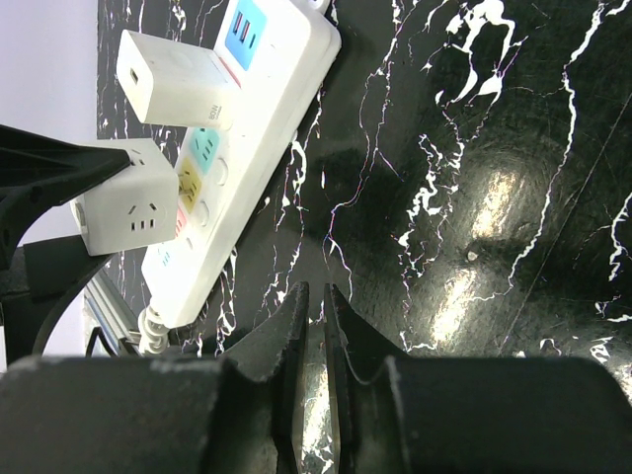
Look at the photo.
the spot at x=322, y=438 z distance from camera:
26.8 cm
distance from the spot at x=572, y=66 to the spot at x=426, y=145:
6.5 cm
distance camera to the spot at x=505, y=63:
15.8 cm
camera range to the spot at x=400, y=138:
19.7 cm
